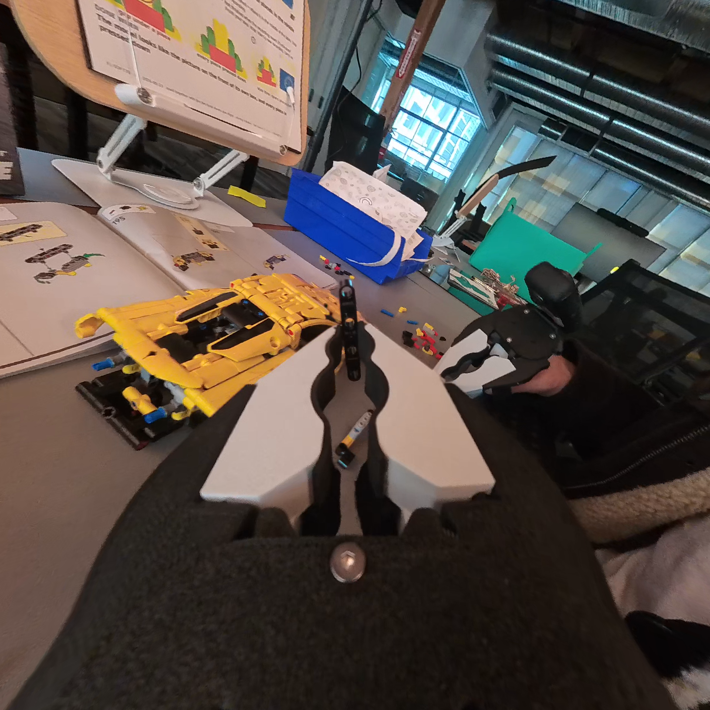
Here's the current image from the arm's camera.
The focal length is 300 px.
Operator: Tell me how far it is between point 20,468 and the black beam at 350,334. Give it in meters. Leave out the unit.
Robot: 0.176
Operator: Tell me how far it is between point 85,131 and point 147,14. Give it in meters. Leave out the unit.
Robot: 1.767
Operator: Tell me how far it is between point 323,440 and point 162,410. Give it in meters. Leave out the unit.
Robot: 0.137
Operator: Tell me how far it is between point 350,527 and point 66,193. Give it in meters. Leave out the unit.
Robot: 0.480
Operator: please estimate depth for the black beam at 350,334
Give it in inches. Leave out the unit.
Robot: 5.5
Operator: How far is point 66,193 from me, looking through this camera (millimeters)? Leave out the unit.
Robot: 352
